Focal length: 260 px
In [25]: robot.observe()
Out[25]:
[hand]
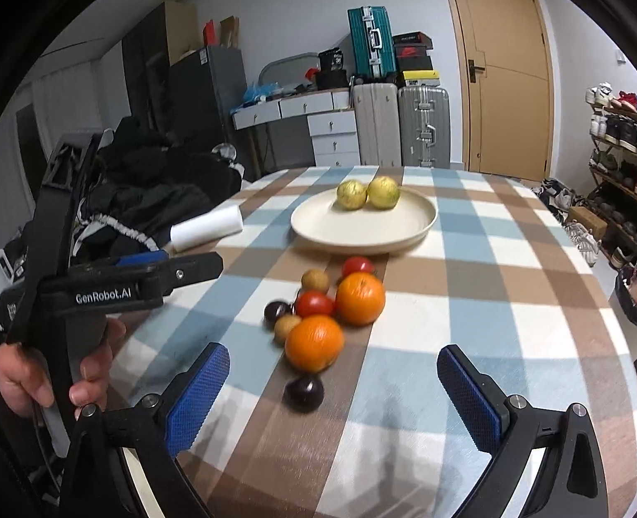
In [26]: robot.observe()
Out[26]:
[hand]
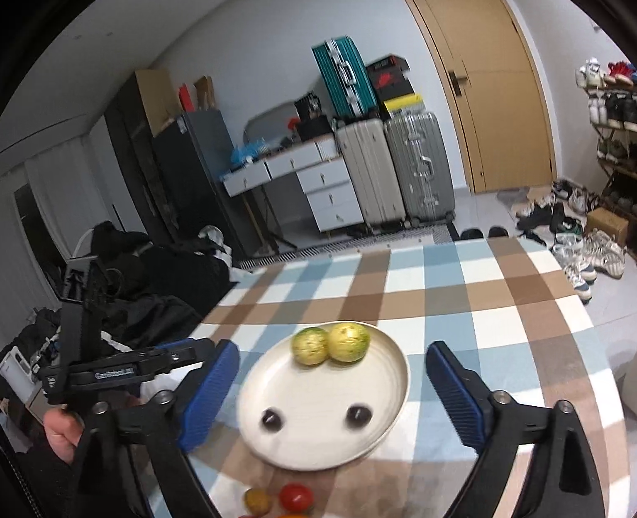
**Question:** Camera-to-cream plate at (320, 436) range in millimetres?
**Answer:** 208 mm

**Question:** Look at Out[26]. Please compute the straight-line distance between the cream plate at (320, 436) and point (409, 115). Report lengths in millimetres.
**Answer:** 1614 mm

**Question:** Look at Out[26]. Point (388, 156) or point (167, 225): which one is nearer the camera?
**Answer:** point (388, 156)

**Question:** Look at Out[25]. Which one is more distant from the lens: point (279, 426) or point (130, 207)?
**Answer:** point (130, 207)

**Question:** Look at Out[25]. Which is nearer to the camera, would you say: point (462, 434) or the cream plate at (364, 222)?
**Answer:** point (462, 434)

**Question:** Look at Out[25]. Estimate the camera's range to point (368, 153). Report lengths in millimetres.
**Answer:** 1678 mm

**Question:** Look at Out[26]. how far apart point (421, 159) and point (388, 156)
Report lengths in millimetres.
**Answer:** 205 mm

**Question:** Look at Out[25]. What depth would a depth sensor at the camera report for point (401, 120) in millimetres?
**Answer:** 1484 mm

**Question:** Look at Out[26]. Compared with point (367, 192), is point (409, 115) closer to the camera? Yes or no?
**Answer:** yes

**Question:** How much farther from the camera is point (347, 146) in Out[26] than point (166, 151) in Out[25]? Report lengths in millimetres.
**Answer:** 777 mm

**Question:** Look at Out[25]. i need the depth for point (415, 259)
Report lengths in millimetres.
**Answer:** 266 mm

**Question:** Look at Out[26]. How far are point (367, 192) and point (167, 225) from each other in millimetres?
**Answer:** 2082 mm

